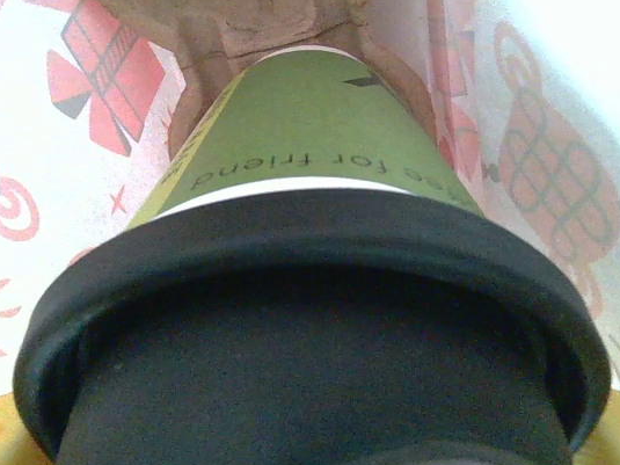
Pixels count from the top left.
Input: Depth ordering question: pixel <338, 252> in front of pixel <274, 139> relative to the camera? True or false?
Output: True.
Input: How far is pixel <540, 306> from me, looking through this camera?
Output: 5.9 cm.
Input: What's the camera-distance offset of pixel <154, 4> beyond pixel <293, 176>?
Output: 9.6 cm.
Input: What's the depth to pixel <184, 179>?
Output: 7.9 cm.
